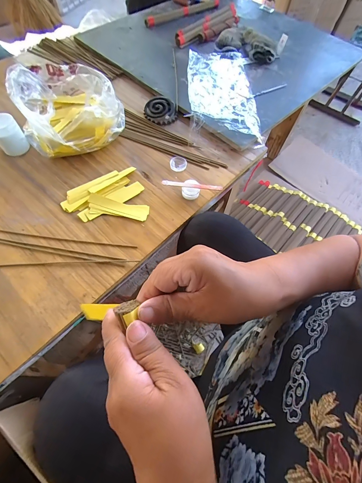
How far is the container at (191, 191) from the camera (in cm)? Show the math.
Endpoints: (190, 179), (190, 200)
True span ≈ 4.5 cm
Span in the image = 200 − 179 = 21 px
Focal length ≈ 230 px
Depth = focal length × true span / span in the image = 230 × 4.5 / 21 = 49.3 cm
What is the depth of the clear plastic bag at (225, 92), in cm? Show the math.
Endpoints: (190, 49), (263, 146)
True span ≈ 32.7 cm
Span in the image = √((263 − 190)² + (146 − 49)²) = 121 px
Depth = focal length × true span / span in the image = 230 × 32.7 / 121 = 62.2 cm
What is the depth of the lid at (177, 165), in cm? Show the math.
Endpoints: (169, 163), (187, 163)
True span ≈ 4.0 cm
Span in the image = 187 − 169 = 18 px
Depth = focal length × true span / span in the image = 230 × 4.0 / 18 = 51.1 cm
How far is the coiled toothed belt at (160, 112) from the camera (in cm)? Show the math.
Endpoints: (143, 111), (176, 111)
True span ≈ 8.3 cm
Span in the image = 176 − 143 = 33 px
Depth = focal length × true span / span in the image = 230 × 8.3 / 33 = 57.8 cm
